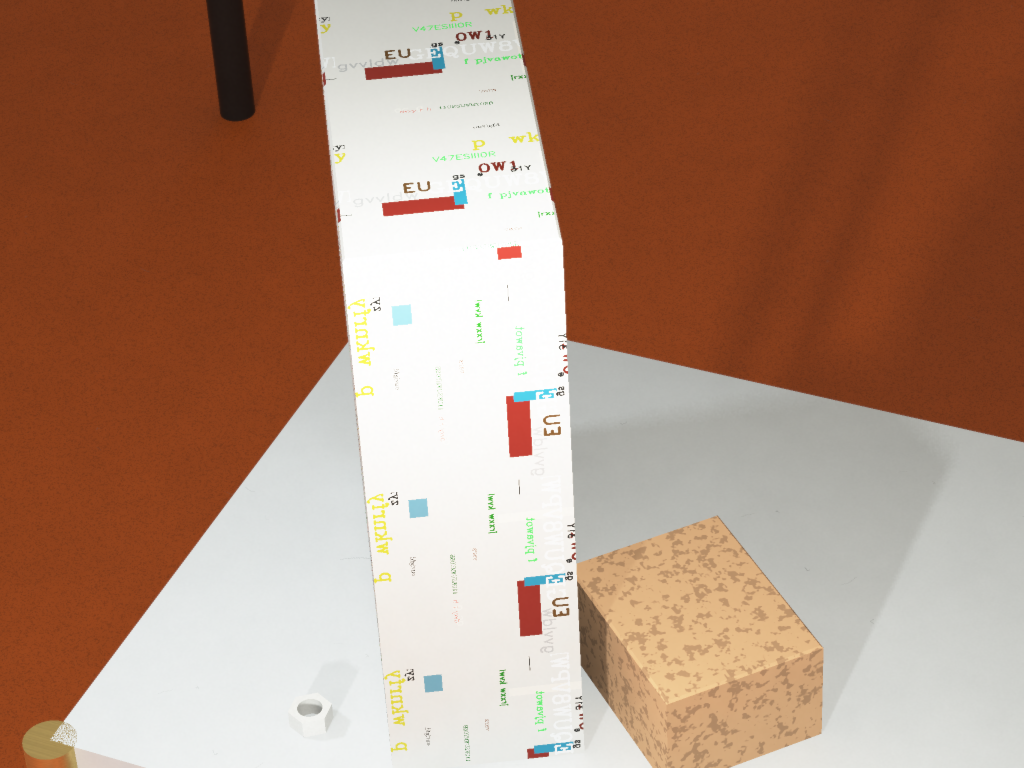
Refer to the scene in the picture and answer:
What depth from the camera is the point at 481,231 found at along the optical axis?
882mm

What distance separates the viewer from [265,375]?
2182mm

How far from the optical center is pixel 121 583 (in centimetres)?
201.6

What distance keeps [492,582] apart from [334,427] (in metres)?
0.203

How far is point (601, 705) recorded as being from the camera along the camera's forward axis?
1.024m

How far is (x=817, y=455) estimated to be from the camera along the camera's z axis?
111.9 centimetres

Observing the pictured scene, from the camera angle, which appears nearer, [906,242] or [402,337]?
[402,337]

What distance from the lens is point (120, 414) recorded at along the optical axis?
2155 millimetres

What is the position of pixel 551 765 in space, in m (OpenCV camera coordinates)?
(0.013, 0.124, 1.003)

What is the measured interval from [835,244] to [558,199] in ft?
0.706

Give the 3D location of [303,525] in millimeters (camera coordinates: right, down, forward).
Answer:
(-74, 50, 1102)

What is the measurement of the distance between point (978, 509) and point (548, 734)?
19.2cm

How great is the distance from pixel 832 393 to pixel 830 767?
1153mm

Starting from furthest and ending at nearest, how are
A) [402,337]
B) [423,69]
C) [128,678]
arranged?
[128,678] > [423,69] > [402,337]

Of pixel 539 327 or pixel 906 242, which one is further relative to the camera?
pixel 906 242

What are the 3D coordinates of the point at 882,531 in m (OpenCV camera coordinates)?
(0.130, 0.052, 1.085)

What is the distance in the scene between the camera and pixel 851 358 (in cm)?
216.7

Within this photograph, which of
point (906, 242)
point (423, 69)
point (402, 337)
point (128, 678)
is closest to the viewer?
point (402, 337)

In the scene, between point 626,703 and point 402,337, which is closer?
point 402,337

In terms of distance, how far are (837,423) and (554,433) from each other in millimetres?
237

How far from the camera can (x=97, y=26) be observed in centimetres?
256.1

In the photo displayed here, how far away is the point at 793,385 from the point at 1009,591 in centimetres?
109.1

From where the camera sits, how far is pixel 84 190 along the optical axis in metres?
2.373
